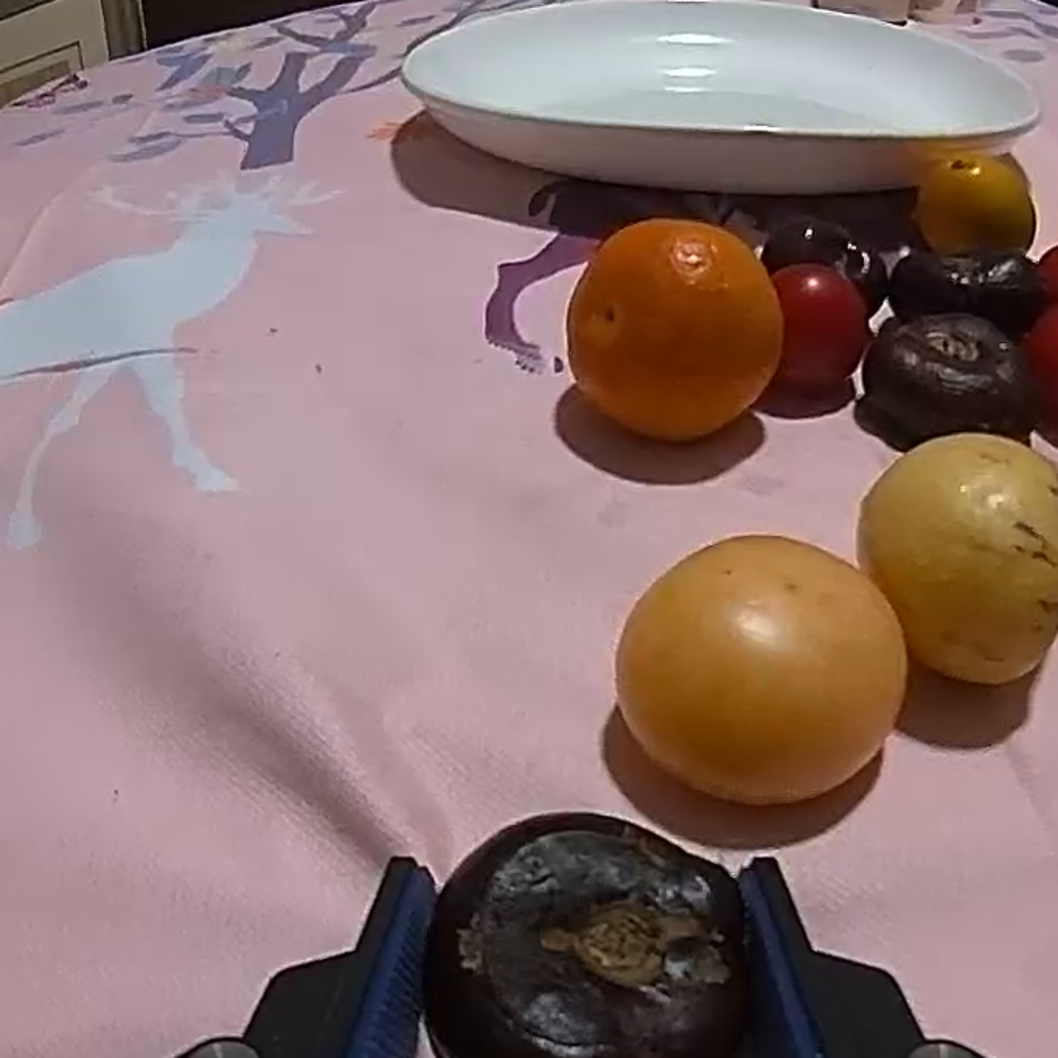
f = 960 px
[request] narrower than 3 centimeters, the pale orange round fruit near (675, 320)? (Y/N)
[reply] N
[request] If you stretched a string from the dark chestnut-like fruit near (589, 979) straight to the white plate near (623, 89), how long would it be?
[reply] 40.2 centimeters
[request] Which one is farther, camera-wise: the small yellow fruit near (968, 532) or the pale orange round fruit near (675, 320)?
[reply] The pale orange round fruit
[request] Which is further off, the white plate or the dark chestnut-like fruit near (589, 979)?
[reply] The white plate
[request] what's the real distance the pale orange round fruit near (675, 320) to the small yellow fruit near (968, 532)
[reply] 7.5 centimeters
